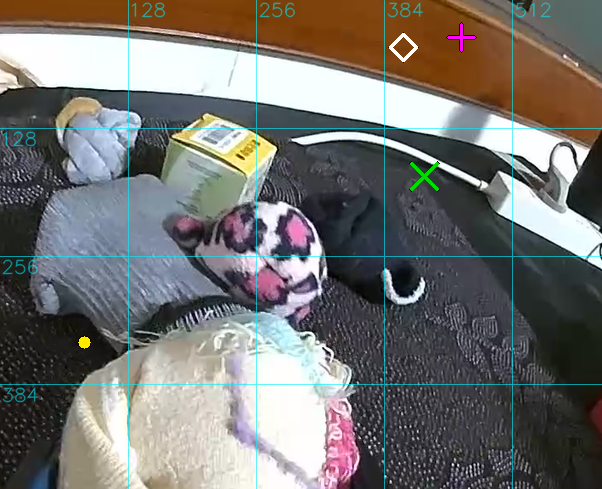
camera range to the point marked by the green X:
48.4 cm
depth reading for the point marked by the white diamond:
52.7 cm
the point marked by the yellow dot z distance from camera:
19.5 cm
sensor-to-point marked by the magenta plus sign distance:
55.2 cm
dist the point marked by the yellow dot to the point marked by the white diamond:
46.2 cm
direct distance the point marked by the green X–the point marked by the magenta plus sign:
20.0 cm
